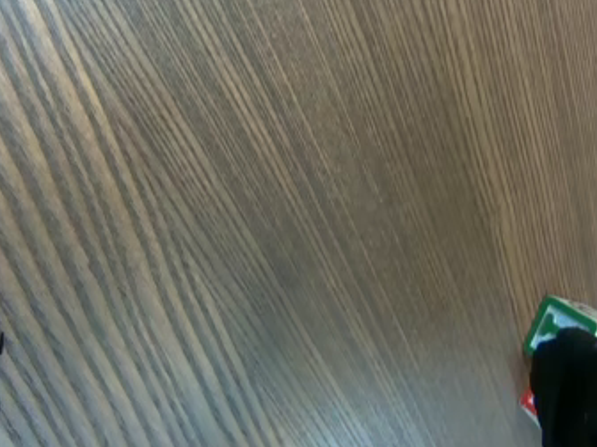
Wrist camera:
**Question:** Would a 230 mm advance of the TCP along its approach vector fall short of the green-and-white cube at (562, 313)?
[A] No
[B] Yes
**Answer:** A

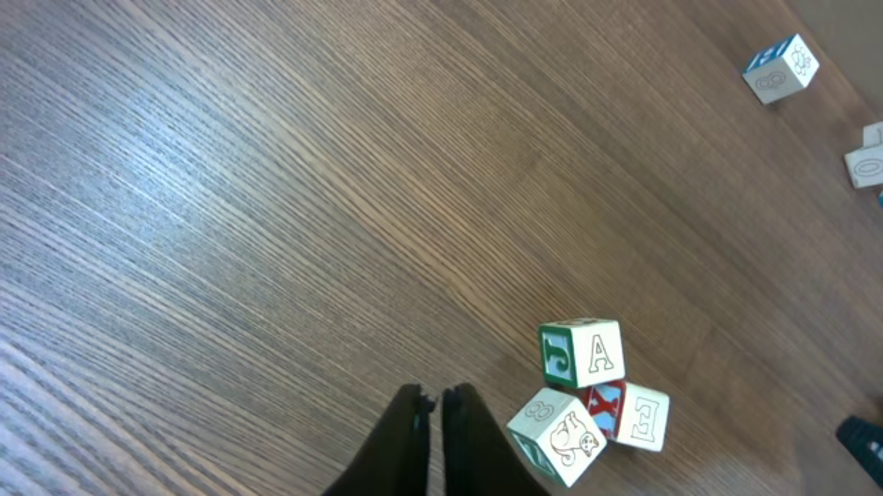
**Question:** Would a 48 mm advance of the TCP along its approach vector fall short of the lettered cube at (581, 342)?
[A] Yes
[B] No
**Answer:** A

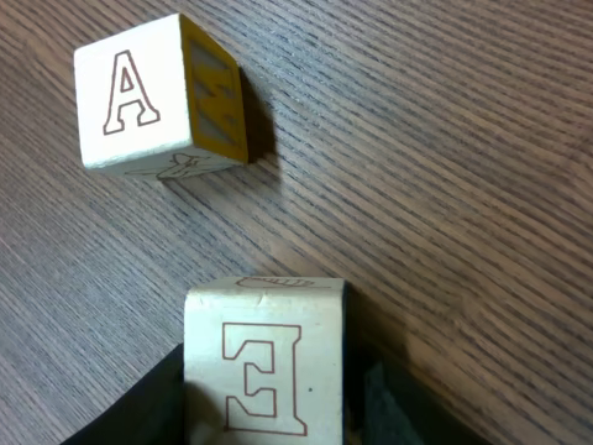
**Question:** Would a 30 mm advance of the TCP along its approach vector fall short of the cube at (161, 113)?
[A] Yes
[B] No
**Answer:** B

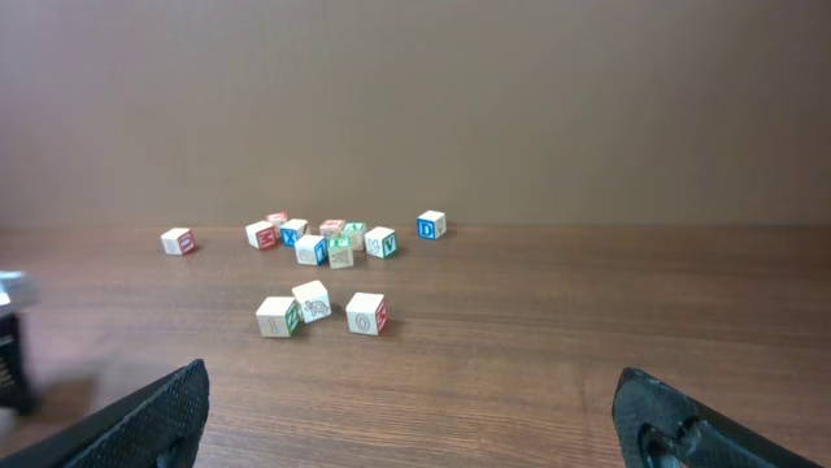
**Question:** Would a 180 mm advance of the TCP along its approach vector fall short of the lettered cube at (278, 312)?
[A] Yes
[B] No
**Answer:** A

